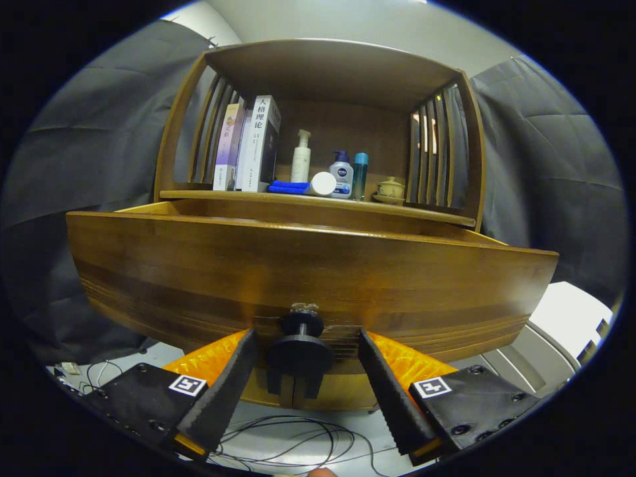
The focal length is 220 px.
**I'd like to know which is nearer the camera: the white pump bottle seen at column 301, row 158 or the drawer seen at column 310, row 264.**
the drawer

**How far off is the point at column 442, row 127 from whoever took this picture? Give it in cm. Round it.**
39 cm

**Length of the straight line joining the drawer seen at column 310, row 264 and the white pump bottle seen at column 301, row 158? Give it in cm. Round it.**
47 cm

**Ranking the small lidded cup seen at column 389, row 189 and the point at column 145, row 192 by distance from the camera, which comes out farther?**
the point at column 145, row 192

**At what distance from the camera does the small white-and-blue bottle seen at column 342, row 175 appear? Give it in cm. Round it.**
52 cm

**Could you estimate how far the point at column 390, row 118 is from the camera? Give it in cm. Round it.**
58 cm

